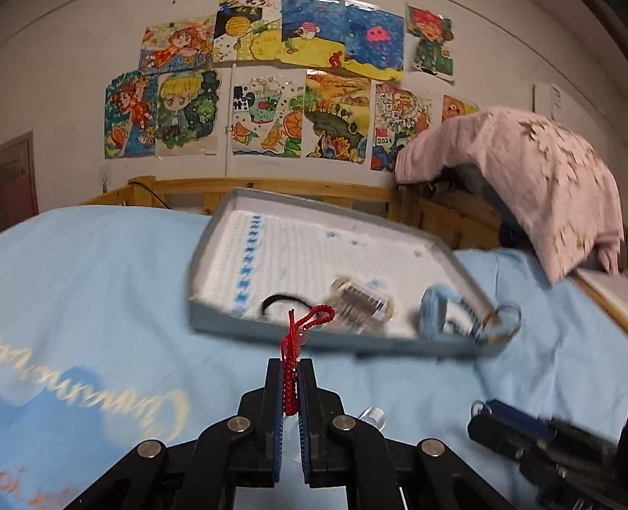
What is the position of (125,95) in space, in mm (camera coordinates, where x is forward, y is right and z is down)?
(852, -730, -688)

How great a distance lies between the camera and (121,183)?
3.230 ft

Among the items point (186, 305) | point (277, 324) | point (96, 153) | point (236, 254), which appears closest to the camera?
point (277, 324)

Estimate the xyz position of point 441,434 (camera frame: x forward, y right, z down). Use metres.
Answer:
(0.178, 0.105, 0.136)

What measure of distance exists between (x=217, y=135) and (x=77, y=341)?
1001mm

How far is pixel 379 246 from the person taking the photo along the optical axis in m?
0.437

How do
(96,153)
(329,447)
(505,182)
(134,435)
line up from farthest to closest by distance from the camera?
(96,153), (505,182), (134,435), (329,447)

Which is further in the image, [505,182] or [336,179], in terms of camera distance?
[336,179]

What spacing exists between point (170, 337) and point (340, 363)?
146 millimetres

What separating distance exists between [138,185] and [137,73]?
49.7 centimetres

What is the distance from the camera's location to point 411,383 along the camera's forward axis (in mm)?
229

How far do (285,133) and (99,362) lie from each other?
3.375ft

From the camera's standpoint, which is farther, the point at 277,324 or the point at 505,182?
the point at 505,182

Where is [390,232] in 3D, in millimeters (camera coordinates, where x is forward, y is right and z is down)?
(467, 126, -39)

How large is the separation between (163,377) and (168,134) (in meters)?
1.066

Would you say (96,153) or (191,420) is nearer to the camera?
(191,420)

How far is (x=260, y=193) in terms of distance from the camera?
41.7 cm

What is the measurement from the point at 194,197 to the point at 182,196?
5.2 centimetres

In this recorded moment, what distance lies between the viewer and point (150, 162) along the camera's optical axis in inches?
38.67

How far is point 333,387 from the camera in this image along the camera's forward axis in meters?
0.215

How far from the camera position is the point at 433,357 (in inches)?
10.17

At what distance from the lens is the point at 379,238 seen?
461 mm

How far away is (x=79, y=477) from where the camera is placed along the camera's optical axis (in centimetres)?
8.4
